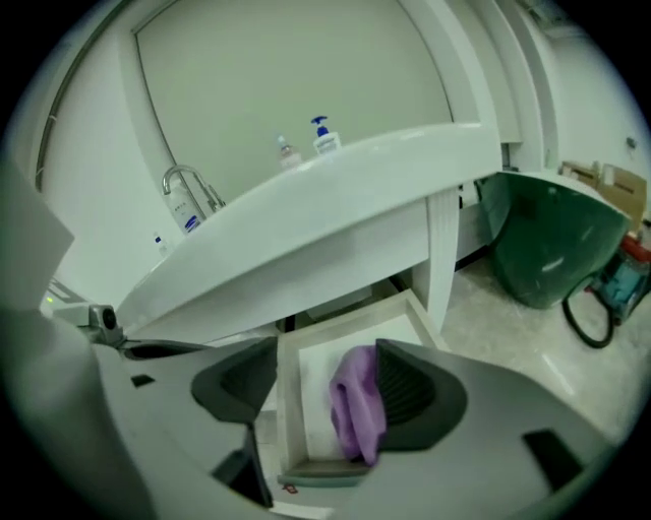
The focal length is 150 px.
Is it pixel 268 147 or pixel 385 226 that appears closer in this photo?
pixel 385 226

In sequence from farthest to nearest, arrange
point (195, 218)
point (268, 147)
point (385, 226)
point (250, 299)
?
point (268, 147), point (195, 218), point (250, 299), point (385, 226)

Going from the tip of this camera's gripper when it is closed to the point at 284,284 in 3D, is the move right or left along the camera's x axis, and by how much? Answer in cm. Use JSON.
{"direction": "left", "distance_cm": 4.1}

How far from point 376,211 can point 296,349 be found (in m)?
0.29

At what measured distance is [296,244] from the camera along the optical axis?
10.3 cm

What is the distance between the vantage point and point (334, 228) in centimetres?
10.1

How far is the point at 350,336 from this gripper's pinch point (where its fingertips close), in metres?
0.20

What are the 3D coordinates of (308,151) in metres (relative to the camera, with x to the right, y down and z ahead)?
(-0.086, -0.511, 0.614)

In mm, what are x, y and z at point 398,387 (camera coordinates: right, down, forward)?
(36, 64, 62)

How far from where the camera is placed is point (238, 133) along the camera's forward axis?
1.677 ft

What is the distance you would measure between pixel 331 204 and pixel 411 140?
0.07 meters

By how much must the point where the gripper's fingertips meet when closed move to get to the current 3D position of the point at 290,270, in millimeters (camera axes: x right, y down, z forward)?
(-31, -44, 50)

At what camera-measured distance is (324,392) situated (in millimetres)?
215

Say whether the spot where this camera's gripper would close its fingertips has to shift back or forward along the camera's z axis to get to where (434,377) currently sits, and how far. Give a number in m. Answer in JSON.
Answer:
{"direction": "back", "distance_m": 0.066}

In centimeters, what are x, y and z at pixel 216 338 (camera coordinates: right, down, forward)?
(-17.9, 12.3, 20.0)

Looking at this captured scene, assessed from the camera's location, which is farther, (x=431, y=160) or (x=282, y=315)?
(x=282, y=315)

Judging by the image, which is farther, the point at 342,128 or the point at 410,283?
the point at 342,128

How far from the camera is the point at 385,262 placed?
0.558 ft

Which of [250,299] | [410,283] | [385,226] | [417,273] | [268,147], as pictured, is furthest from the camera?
[268,147]

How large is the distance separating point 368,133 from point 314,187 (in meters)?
0.81

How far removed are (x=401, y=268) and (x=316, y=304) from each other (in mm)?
114

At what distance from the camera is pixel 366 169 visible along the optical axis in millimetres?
85

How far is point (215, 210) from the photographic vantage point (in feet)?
1.44

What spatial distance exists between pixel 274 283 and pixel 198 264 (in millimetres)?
78

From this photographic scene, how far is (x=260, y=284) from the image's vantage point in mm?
159

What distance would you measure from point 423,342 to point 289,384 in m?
0.23

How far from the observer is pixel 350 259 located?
0.527ft
